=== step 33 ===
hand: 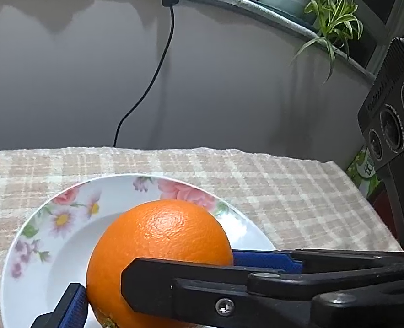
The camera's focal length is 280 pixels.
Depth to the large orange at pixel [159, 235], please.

0.102 metres

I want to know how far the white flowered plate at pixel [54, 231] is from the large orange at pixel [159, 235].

0.086 metres

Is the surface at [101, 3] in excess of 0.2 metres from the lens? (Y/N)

Y

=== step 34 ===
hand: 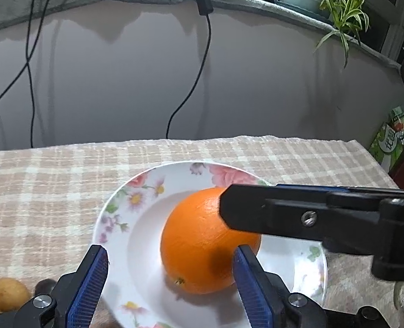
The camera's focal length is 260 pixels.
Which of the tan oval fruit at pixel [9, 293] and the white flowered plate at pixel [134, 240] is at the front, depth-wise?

the tan oval fruit

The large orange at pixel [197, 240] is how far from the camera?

0.142 metres

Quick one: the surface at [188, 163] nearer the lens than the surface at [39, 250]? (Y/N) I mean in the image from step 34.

N

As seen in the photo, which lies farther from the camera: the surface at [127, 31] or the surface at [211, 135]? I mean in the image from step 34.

the surface at [211, 135]

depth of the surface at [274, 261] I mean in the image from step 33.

0.133 metres

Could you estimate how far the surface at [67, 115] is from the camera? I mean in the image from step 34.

0.405 metres

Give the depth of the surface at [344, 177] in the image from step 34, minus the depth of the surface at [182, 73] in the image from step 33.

-0.076 metres

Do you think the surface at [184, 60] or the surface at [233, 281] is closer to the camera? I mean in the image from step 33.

the surface at [233, 281]

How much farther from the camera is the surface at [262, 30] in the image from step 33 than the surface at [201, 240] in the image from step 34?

0.290 metres

